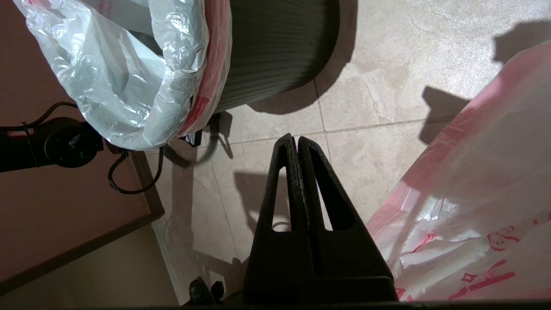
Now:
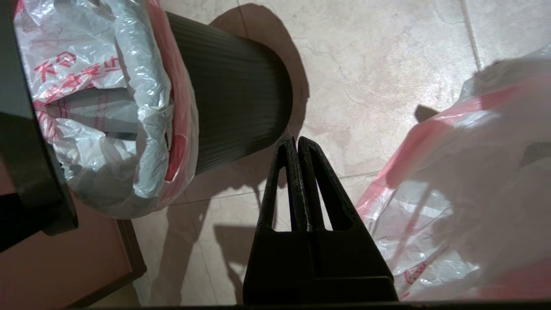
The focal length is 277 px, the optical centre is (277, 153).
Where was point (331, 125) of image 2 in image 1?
[385, 60]
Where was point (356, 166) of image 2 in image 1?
[410, 111]
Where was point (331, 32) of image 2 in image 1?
out of view
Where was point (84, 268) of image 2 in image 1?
[103, 207]
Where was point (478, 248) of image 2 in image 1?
out of view
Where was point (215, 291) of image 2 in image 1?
[234, 237]
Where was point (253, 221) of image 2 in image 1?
hidden
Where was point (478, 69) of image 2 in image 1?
out of view
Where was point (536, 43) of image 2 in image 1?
out of view
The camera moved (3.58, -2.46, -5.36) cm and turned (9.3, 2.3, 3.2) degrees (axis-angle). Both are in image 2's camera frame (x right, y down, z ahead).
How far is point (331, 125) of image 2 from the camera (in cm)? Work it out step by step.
In image 1: (385, 60)
Lens distortion: small
Without the rotation = (385, 60) rotated by (-9.3, -2.3, -3.2) degrees = (364, 104)
Parallax in x = 364 - 331 = 33 px
Pixels from centre = 364 - 277 = 87 px
Depth = (focal length * move right - pixels from centre * move ahead) / parallax = (277 * 3.58 - 87 * (-5.36)) / 33 = (991.66 - (-466.32)) / 33 = 1457.98 / 33 = 44.2 cm
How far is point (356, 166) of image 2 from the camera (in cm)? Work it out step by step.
In image 1: (410, 111)
Lens distortion: small
Without the rotation = (410, 111) rotated by (-9.3, -2.3, -3.2) degrees = (394, 150)
Parallax in x = 394 - 356 = 38 px
Pixels from centre = 394 - 277 = 117 px
Depth = (focal length * move right - pixels from centre * move ahead) / parallax = (277 * 3.58 - 117 * (-5.36)) / 38 = (991.66 - (-627.12)) / 38 = 1618.78 / 38 = 42.6 cm
